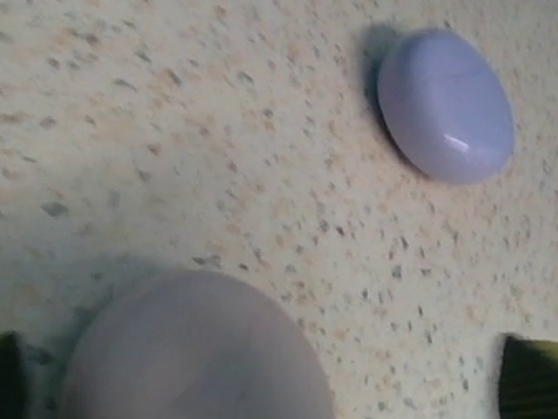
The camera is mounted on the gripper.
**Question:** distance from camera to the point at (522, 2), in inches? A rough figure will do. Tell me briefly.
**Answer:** The point at (522, 2) appears at a camera distance of 11 in.

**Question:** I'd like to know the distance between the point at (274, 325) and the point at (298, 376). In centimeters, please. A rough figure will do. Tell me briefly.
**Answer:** The real-world distance between the point at (274, 325) and the point at (298, 376) is approximately 1 cm.

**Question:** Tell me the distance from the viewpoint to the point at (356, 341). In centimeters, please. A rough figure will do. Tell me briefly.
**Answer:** The camera sees the point at (356, 341) at a depth of 16 cm.

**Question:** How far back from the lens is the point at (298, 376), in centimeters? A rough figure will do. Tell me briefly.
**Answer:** The estimated depth of the point at (298, 376) from the camera is 11 cm.

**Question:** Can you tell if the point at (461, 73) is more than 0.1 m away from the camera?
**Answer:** yes

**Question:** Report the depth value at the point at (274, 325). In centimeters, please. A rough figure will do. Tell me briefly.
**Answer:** The range from the camera to the point at (274, 325) is 12 cm.

